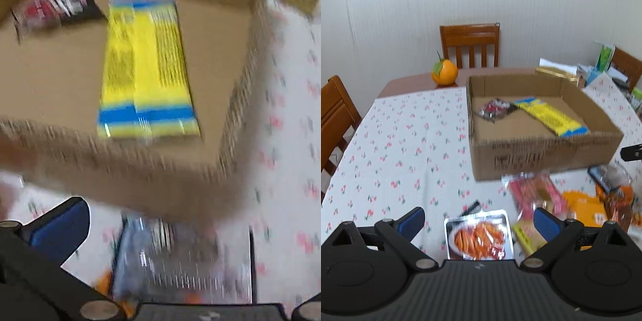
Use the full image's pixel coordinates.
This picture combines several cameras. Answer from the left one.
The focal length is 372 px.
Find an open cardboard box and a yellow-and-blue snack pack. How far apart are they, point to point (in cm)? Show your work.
Open cardboard box: at (63, 144), depth ≈ 18.6 cm
Yellow-and-blue snack pack: at (146, 70), depth ≈ 28.6 cm
Difference in the image plane ≈ 5.8 cm
Depth difference = 28.6 - 18.6 = 10.0 cm
Straight-line distance = √(difference in the image plane² + depth difference²) = √(5.8² + 10.0²) = 11.6 cm
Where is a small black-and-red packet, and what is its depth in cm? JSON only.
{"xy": [56, 8], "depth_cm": 32.2}
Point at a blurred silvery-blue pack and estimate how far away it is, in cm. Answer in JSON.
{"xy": [173, 254], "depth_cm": 21.8}
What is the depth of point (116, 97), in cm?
26.7
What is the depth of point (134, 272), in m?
0.208
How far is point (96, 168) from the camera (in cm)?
19.8
